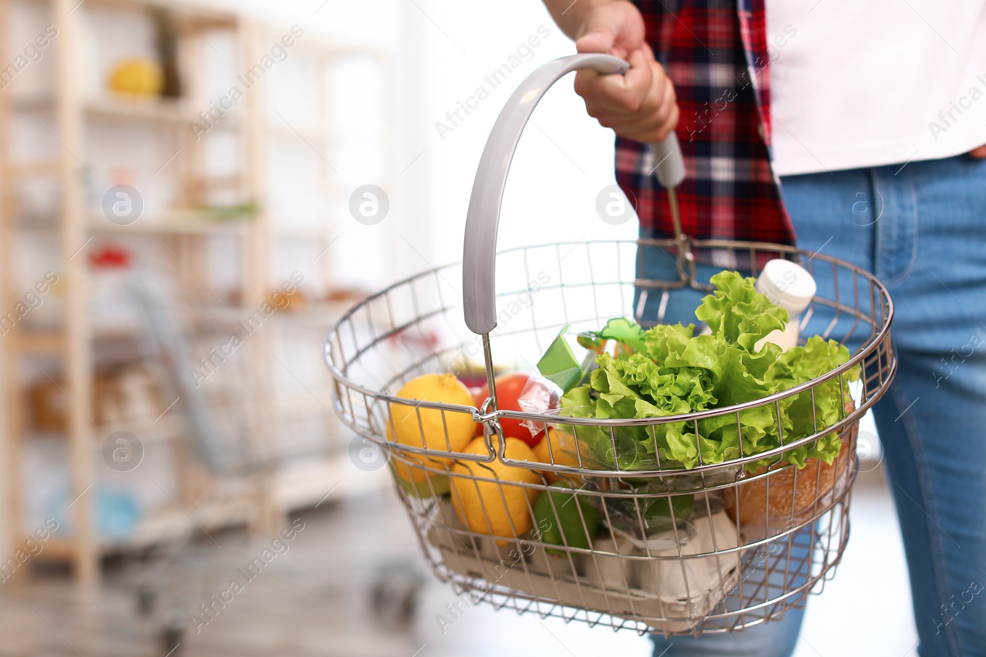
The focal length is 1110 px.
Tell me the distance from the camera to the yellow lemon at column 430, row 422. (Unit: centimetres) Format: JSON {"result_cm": 80.2}
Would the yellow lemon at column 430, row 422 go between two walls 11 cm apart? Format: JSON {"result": true}
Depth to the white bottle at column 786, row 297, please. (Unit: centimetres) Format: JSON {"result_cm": 83.6}
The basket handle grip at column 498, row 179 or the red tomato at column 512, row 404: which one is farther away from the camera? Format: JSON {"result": "red tomato"}
